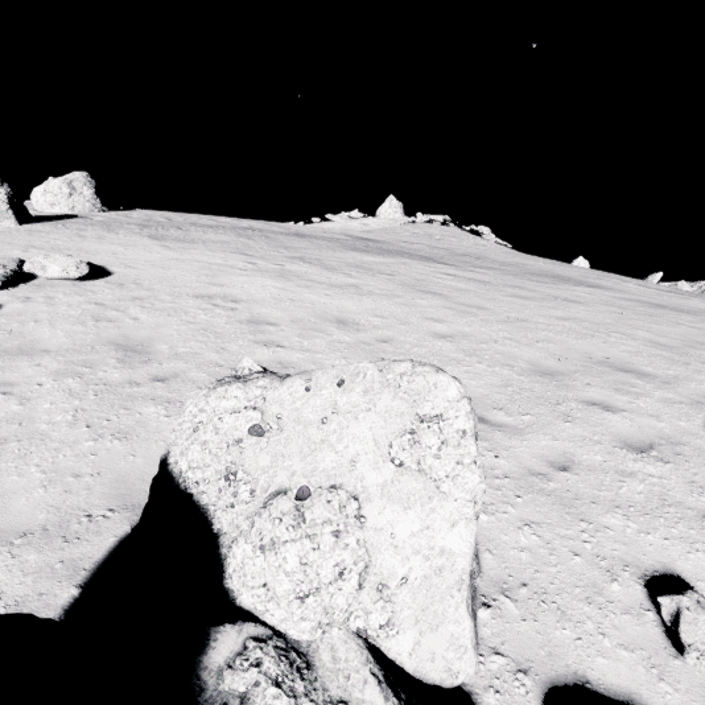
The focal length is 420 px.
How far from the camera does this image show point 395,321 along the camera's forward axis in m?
9.75

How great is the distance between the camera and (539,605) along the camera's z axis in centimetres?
357

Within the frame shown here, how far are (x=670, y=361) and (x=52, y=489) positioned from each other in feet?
35.3

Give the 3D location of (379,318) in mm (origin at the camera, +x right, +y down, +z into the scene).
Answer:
(625, -769, 9845)

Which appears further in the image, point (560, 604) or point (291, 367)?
point (291, 367)

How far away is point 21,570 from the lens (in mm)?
3528

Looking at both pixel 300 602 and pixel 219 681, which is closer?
pixel 219 681

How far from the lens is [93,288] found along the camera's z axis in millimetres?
10343

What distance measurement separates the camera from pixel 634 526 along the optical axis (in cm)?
446

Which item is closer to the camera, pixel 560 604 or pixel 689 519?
pixel 560 604

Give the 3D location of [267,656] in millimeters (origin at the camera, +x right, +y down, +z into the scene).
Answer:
(-494, 1767, 2377)

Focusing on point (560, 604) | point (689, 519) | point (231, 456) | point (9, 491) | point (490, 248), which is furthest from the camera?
point (490, 248)

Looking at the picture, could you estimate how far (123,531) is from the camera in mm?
3953

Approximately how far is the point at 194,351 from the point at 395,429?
5515 millimetres

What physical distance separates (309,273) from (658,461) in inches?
404

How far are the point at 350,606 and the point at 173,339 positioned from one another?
647 cm

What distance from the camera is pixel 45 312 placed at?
8.73 m

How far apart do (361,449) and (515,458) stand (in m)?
3.21

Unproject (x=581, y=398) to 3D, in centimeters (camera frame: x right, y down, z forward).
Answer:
(374, 75, 694)

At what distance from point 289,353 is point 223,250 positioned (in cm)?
960

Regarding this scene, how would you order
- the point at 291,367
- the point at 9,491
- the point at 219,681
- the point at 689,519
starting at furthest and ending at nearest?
the point at 291,367 > the point at 689,519 > the point at 9,491 > the point at 219,681

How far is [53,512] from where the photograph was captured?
13.4 ft

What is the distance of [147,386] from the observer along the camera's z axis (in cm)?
635
